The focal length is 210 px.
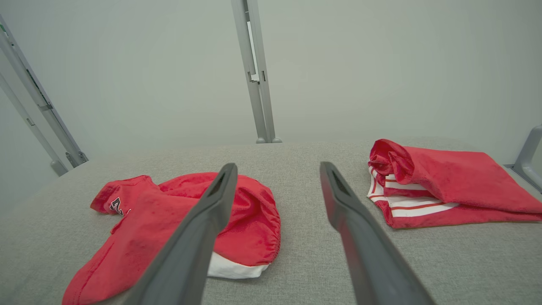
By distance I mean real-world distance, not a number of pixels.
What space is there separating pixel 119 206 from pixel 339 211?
0.379 meters

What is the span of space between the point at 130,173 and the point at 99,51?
63.5cm

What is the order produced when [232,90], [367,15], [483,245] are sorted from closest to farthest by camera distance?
1. [483,245]
2. [367,15]
3. [232,90]

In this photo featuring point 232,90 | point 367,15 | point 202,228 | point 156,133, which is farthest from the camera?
point 156,133

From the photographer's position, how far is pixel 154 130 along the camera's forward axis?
93.5cm

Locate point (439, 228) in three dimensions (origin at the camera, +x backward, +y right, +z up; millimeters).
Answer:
(-260, 216, -98)

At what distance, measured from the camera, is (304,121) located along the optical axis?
31.12 inches

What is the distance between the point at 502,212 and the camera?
0.257 meters

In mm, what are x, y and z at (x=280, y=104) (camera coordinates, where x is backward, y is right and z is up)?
(-773, 36, 175)

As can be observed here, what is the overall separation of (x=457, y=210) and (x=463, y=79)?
0.597m

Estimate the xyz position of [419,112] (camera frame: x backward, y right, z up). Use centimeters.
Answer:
(-70.4, 51.1, 13.6)

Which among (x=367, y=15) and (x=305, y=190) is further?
(x=367, y=15)

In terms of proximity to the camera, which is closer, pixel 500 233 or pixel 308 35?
pixel 500 233

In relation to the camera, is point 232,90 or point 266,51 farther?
point 232,90

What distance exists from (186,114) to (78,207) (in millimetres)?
540

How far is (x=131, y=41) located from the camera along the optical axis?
74.9cm

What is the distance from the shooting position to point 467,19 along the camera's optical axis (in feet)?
1.825

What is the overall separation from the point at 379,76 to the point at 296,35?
11.71 inches

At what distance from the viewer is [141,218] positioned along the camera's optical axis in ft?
0.899

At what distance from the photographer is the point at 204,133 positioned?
899 mm

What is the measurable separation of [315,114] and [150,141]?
2.512 ft

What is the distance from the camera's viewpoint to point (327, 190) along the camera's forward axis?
9.2 cm

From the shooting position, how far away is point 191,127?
0.896 m
